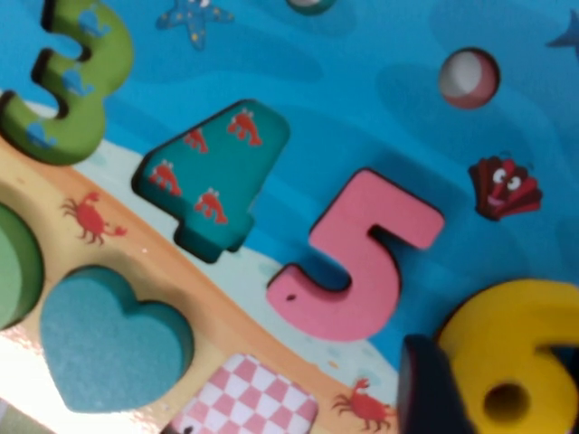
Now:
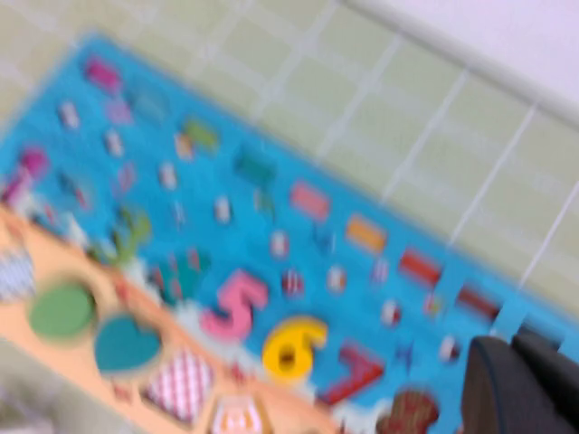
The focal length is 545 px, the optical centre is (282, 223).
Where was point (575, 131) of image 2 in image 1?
out of view
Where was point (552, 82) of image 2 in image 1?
out of view
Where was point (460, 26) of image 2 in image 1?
out of view
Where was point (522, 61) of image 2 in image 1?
out of view
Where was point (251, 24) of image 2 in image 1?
out of view
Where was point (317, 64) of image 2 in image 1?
out of view
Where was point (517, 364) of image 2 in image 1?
on the gripper
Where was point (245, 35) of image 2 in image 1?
out of view
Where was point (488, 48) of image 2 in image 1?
out of view
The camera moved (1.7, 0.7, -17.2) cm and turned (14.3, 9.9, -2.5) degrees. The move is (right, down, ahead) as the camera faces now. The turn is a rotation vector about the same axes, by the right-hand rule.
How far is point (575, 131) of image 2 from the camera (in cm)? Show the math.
Same point in image 1: out of view, so can't triangulate
Depth by eye ~ 32.7 cm
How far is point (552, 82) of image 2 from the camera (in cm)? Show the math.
Same point in image 1: out of view, so can't triangulate
Depth by eye ~ 32.8 cm
